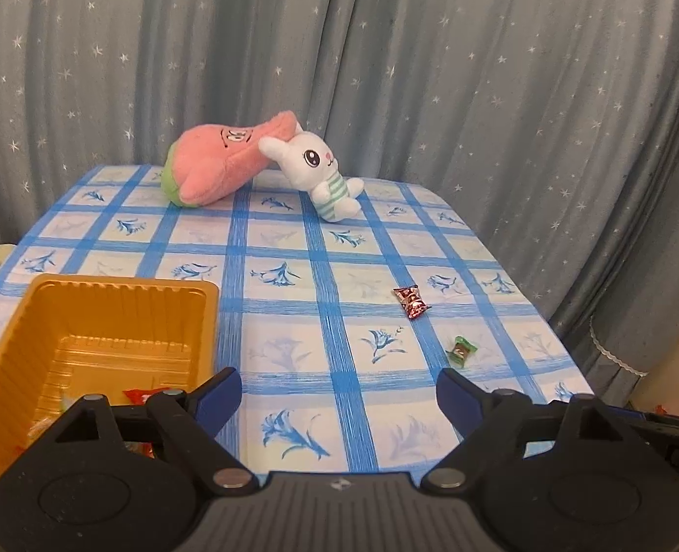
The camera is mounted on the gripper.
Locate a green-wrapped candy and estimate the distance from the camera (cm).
(461,350), 41 centimeters
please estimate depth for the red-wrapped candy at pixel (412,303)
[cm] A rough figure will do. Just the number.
47
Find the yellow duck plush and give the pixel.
Not found
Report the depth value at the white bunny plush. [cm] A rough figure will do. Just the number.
56
